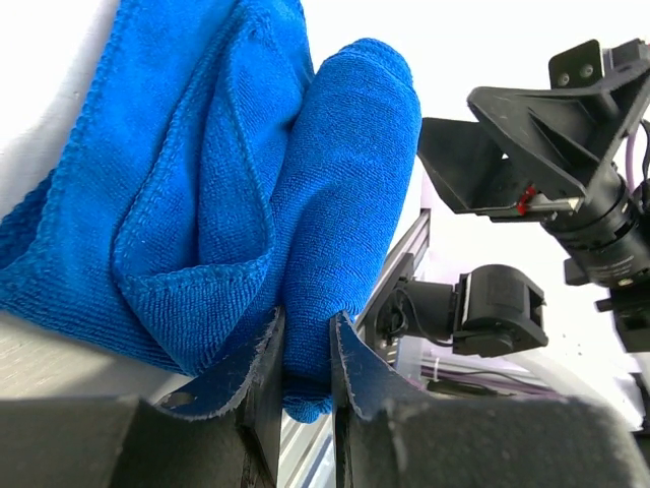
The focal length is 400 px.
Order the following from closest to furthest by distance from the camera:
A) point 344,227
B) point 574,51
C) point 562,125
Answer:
point 344,227, point 562,125, point 574,51

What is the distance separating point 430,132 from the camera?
0.27 metres

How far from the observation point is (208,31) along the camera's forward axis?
12.6cm

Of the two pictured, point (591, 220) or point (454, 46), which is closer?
point (591, 220)

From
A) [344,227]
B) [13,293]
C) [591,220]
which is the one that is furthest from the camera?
[591,220]

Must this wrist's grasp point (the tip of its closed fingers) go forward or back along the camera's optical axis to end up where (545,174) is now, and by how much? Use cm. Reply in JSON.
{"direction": "forward", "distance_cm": 6.3}

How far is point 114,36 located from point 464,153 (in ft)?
0.78

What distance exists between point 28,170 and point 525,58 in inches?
26.39

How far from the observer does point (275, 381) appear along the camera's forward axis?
0.396ft

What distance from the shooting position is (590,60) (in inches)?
11.20

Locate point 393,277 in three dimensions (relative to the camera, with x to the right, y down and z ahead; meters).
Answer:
(0.070, 0.033, 0.447)

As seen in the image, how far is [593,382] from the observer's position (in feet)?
1.38

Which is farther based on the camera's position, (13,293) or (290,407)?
(290,407)

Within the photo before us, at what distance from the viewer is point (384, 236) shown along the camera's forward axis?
0.510 ft

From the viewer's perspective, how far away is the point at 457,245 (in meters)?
0.71

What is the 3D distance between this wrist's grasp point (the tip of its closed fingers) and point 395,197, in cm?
5.7

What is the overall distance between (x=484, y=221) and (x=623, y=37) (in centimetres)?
31.5

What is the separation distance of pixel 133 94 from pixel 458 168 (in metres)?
0.23

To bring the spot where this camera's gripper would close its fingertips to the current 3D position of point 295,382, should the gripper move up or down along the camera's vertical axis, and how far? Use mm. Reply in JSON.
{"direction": "down", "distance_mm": 21}

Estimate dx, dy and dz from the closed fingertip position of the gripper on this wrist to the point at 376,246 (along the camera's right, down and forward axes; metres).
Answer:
(0.025, -0.025, 0.004)

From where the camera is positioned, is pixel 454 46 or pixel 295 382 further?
pixel 454 46

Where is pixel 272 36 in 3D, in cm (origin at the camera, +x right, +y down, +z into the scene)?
(-2.2, -7.9, 14.8)

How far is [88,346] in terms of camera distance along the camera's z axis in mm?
106

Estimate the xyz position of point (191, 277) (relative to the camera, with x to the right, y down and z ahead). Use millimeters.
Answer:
(-36, 8, 101)

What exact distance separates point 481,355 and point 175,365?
0.35 metres

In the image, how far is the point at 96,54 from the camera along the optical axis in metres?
0.10

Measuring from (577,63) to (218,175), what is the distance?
0.983ft
